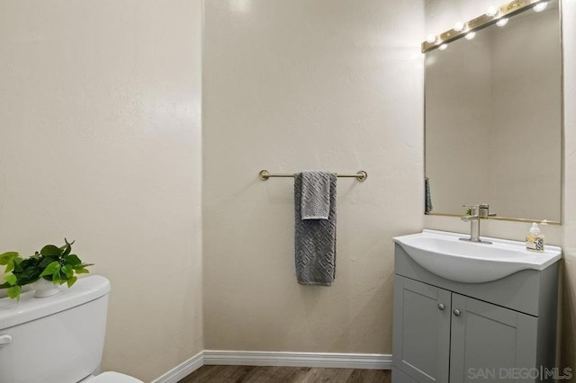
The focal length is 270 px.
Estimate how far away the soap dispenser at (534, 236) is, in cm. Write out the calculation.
Edges: (534, 222), (534, 251)
Real size ~ 12.9 cm
Size in the image = 251 - 222 = 29 px
Depth = focal length * real size / size in the image = 270 * 12.9 / 29 = 120.1 cm
